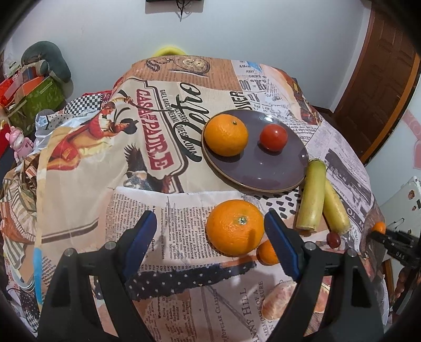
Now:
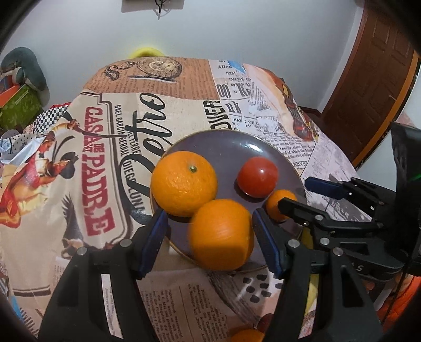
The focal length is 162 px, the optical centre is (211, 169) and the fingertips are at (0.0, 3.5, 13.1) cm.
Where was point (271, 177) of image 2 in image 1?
[284, 136]
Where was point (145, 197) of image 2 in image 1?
[196, 146]
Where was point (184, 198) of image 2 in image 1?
[229, 138]
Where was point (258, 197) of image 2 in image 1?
[275, 150]
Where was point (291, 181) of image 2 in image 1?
[298, 144]
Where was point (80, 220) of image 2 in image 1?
[145, 158]
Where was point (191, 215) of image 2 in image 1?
[232, 152]
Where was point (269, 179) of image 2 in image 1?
[281, 137]
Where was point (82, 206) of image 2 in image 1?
[146, 150]
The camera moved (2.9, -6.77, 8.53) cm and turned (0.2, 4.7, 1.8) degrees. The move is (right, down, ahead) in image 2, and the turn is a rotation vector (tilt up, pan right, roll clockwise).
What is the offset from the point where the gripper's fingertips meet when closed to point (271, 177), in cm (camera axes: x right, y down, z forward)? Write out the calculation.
Match in image 1: (284, 136)
Lens distortion: too large to triangulate
Depth by eye ~ 17.3 cm
Right of the camera ~ 6.8 cm
Down from the camera ~ 0.9 cm
From the fingertips = (right, down, depth) - fingertips = (6.8, 0.9, 17.3) - (0.0, 3.5, 13.1) = (6.8, -2.6, 4.2) cm
Between the fingers? no
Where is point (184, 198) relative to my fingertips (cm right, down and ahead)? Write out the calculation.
Match in image 1: (229, 138)
Lens distortion: small
Corrected for the turn = (229, 138) rotated by (-0.2, -4.7, -1.8) degrees = (215, 138)
Shift in y = 138 - 198 = -60 px
Pixels from centre = 138 - 169 = -31 px
Depth = (focal length * move down - pixels from centre * move ahead) / shift = (162 * (-6.77) - (-31) * 8.53) / (-60) = (-1096.74 - (-264.43)) / (-60) = -832.31 / (-60) = 13.9 cm
Right of the camera = (x - centre x) * depth / focal length = (184 - 211) * 13.9 / 162 = -2.3 cm
Down from the camera = (y - centre y) * depth / focal length = (198 - 169) * 13.9 / 162 = 2.5 cm
From the fingertips = (right, down, depth) - fingertips = (-2.3, 2.5, 13.9) - (0.0, 3.5, 13.1) = (-2.3, -1.0, 0.8) cm
Between the fingers? maybe
